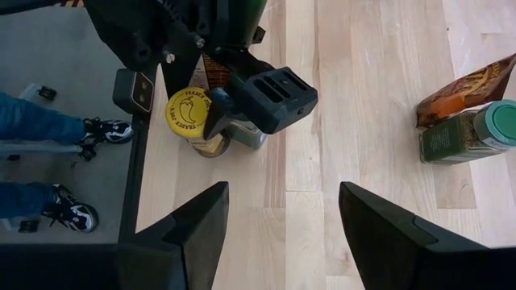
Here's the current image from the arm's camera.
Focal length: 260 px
* **L/R of the jar near 476,135 w.r.t. gripper:** right
* **remaining stroke from fingertips to the jar near 476,135 (inches):** 5
